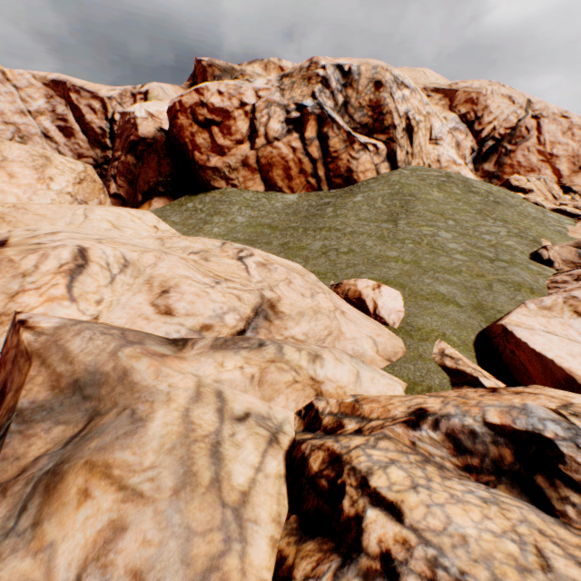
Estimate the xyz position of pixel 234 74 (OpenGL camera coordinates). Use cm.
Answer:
(-901, 3481, -4691)

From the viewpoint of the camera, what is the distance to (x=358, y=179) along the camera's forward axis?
108ft

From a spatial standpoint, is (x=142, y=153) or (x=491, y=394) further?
(x=142, y=153)

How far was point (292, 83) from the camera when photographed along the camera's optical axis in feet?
107

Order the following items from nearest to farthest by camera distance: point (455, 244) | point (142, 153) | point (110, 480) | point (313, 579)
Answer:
point (313, 579), point (110, 480), point (455, 244), point (142, 153)

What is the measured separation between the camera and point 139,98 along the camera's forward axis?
143 ft

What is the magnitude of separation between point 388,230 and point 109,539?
21.2 metres

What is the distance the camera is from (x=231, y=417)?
17.9 ft

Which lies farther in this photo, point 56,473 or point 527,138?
point 527,138

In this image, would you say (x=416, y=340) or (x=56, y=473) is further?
(x=416, y=340)

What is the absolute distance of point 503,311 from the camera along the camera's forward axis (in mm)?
12234

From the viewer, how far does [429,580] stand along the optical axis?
8.17 feet

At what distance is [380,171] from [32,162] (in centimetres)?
3239

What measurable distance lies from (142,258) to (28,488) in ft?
23.8

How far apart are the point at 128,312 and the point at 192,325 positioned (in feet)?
5.98

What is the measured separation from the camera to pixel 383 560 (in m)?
2.73

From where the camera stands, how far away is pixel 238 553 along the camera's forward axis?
3270 millimetres

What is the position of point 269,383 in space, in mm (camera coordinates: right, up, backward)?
(-484, -2110, -6586)

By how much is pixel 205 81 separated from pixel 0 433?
57419 millimetres

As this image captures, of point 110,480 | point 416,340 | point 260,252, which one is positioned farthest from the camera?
point 260,252

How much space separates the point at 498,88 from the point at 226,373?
64037 mm

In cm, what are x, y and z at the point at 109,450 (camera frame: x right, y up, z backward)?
(-249, -220, -399)

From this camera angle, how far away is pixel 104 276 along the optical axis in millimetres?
8938
